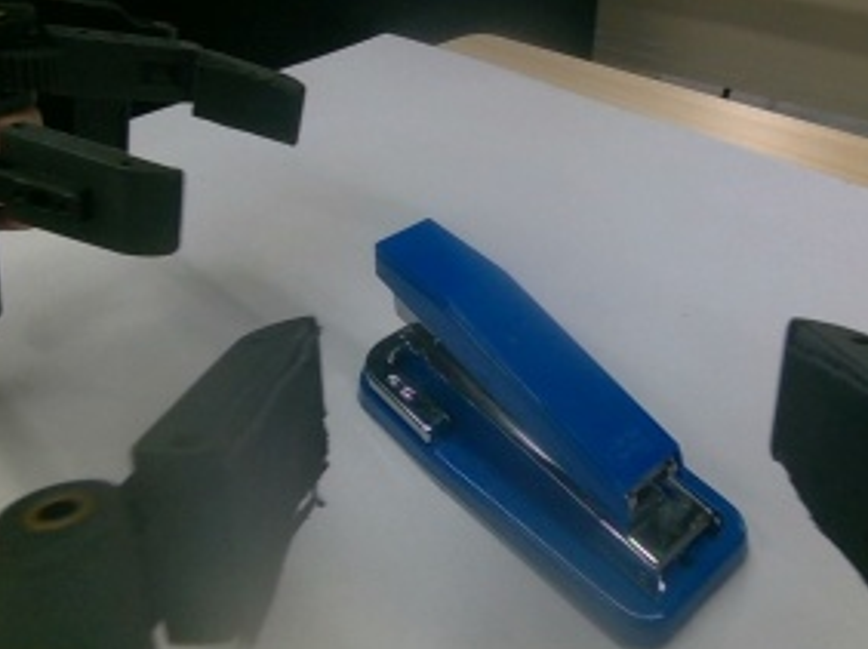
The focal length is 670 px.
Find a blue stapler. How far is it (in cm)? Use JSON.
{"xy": [490, 395], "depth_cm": 19.1}
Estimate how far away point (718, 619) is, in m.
0.172
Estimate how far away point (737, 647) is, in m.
0.166
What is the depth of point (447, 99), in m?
0.453
